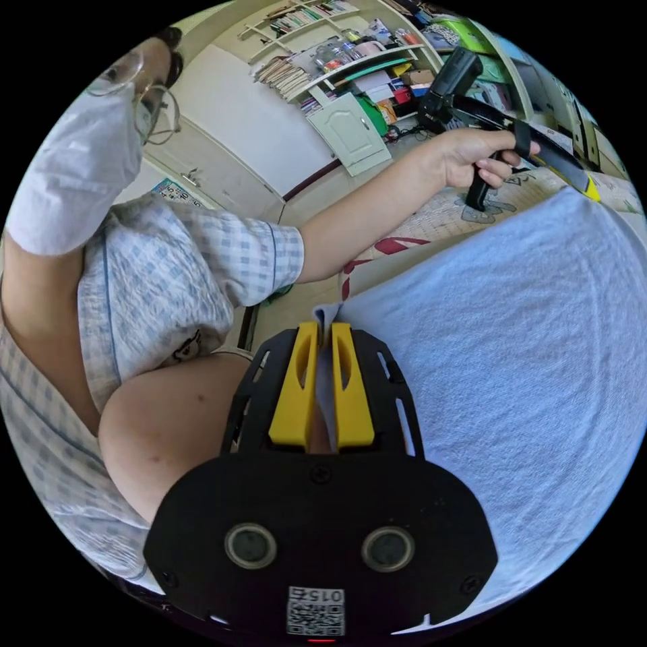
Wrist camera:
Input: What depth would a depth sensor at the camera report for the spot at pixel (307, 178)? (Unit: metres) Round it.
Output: About 2.5m
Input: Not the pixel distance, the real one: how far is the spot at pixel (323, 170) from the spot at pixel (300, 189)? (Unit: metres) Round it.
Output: About 0.5m
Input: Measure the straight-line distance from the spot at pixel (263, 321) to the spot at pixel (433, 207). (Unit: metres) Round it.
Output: About 1.5m
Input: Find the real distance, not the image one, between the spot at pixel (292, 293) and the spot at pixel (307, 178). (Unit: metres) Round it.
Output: About 2.3m
